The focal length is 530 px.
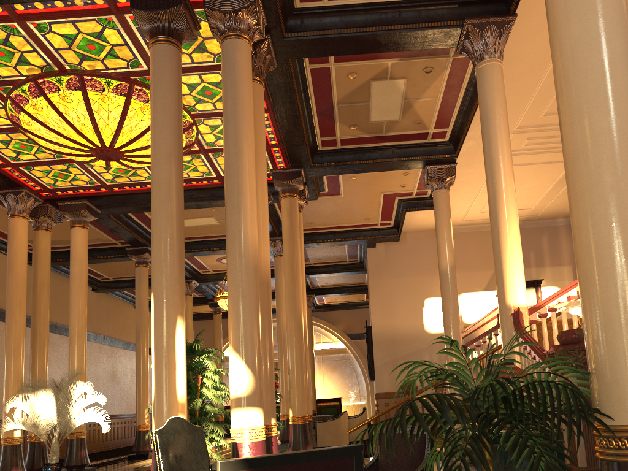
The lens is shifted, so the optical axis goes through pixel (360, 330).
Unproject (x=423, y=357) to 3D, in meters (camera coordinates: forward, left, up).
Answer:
(16.36, -2.08, -0.82)

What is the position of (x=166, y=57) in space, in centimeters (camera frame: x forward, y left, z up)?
(609, 221, 311)

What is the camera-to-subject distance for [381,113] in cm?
958

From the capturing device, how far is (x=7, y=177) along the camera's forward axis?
10882 mm

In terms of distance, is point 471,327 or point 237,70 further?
point 471,327

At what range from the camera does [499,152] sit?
6.76m

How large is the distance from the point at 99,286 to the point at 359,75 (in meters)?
14.9

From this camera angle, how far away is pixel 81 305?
1150 centimetres

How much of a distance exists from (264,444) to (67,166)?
8.29 meters

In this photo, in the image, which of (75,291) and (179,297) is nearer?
(179,297)

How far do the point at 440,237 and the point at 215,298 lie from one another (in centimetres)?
918

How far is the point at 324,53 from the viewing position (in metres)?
7.36

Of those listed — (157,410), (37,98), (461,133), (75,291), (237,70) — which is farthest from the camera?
(75,291)

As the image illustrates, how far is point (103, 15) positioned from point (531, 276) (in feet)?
43.3

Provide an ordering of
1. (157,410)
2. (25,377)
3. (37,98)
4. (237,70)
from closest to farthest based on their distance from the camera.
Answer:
(157,410) < (237,70) < (37,98) < (25,377)

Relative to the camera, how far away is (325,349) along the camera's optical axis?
90.2ft

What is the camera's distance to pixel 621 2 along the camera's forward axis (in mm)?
2394

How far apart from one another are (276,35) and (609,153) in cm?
598

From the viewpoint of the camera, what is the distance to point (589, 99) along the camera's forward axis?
235 centimetres

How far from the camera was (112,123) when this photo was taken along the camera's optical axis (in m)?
8.41

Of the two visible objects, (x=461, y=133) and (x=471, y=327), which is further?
(x=471, y=327)

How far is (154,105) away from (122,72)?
2.55m

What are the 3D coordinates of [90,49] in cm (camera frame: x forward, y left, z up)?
(737, 372, 387)
